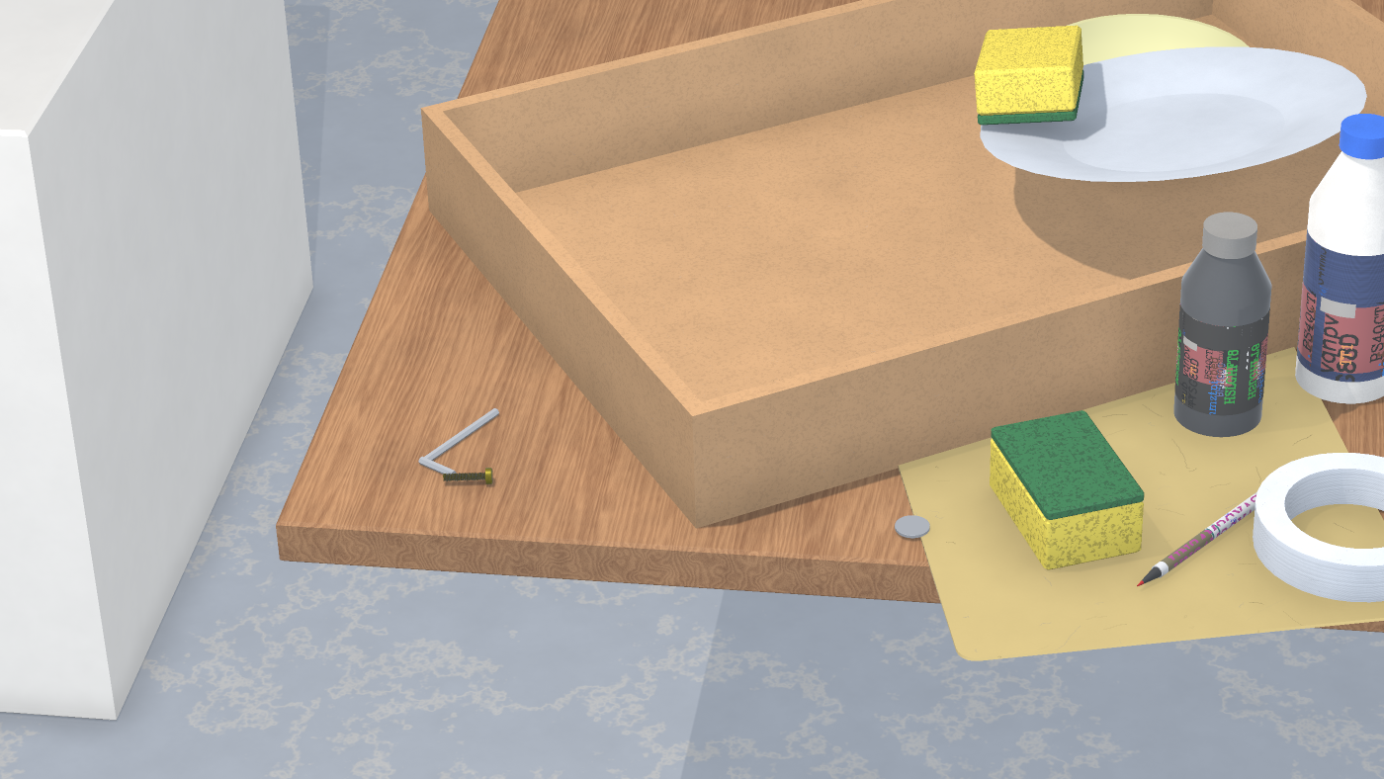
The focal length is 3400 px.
range to the hex key at [453, 442] - 6.5 feet
depth to point [1183, 462] - 6.3 feet
point [585, 263] distance from viewpoint - 7.0 feet
front-most of point [1124, 0], the bottle at [1345, 272] - The bottle at [1345, 272]
depth order point [629, 691] vs point [673, 242] - farther - Point [629, 691]
distance camera to the coin at [911, 526] - 6.2 feet
true distance the coin at [911, 526] to point [629, 691] - 4.7 feet
